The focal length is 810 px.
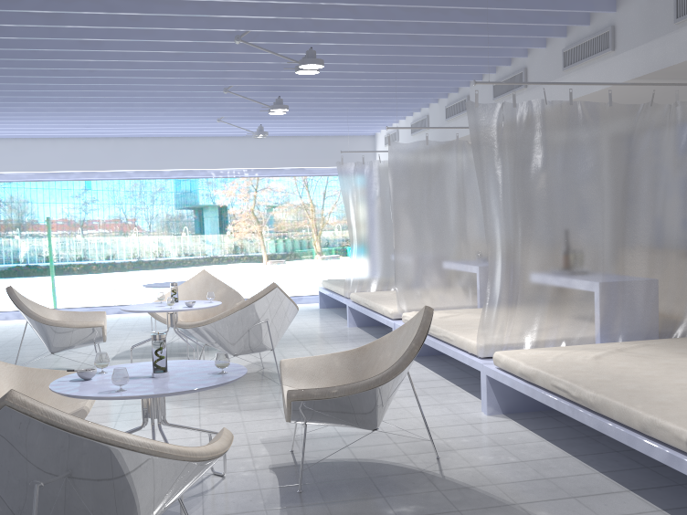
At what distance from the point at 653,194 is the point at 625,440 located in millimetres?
2245

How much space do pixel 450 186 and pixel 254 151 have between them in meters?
5.23

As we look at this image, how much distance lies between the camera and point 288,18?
5.42 m

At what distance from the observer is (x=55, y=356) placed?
7813 millimetres

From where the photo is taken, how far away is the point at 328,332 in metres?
8.73

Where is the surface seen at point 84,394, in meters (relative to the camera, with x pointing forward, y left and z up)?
(3.21, 1.01, -0.54)

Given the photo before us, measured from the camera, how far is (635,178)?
498 centimetres

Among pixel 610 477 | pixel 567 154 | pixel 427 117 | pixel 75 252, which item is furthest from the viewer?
pixel 75 252

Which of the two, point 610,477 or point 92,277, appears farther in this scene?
point 92,277

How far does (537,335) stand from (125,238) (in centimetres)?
956

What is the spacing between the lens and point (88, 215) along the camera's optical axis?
13.0m

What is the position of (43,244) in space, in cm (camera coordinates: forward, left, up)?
(1293, 468, 20)

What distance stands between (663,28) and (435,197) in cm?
277

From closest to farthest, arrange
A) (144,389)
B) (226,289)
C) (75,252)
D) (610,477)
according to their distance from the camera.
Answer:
(144,389) → (610,477) → (226,289) → (75,252)

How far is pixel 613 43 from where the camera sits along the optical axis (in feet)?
16.8

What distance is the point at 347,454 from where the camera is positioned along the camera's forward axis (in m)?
4.09

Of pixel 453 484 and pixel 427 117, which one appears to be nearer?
pixel 453 484

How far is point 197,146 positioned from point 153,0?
6690 millimetres

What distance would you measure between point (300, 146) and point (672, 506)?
9249mm

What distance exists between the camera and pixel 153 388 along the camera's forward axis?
3281 millimetres

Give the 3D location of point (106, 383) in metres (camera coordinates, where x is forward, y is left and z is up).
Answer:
(3.44, 0.99, -0.53)

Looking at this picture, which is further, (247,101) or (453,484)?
(247,101)

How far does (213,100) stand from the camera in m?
8.45
